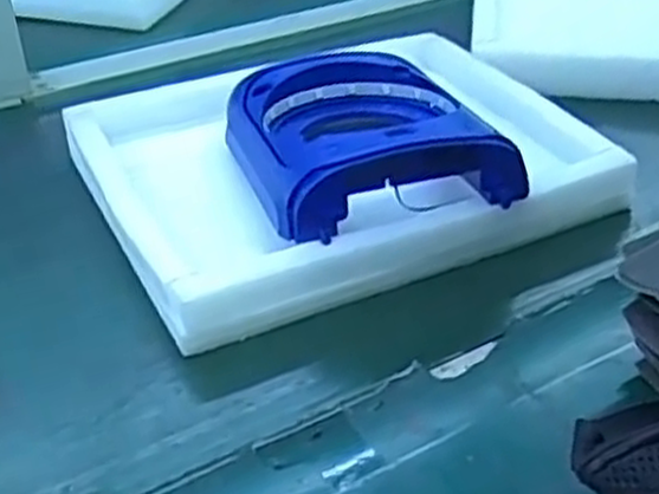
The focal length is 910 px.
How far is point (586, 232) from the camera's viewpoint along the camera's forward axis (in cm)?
65.7

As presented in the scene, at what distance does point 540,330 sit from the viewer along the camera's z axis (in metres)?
0.55

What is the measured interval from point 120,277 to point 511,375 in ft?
0.87

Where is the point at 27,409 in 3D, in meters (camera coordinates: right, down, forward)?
(-0.172, 0.093, 0.523)

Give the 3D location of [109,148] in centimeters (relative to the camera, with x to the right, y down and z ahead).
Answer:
(-16.0, -7.2, 66.8)

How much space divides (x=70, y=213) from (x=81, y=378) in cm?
17.9

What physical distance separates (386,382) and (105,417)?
0.521 feet

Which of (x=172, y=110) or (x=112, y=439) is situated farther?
(x=172, y=110)

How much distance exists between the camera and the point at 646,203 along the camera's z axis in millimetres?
687

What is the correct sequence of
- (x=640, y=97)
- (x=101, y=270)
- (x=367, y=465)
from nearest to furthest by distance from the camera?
(x=367, y=465) → (x=101, y=270) → (x=640, y=97)

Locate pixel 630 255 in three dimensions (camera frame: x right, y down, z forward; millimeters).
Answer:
(171, 5, 515)

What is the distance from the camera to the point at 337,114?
0.68 m

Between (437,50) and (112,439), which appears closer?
(112,439)

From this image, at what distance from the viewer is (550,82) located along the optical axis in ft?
2.74

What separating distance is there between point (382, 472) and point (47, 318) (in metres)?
0.25

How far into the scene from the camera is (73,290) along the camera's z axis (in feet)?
1.98

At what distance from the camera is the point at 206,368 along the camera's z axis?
55.2 centimetres

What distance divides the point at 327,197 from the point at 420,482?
18.9 cm

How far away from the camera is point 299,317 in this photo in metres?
0.58

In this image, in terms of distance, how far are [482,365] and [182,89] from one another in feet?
1.26

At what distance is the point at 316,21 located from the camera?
2.987 feet

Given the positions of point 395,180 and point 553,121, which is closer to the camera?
point 395,180

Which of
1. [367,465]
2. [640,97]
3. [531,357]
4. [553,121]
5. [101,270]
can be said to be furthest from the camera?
[640,97]
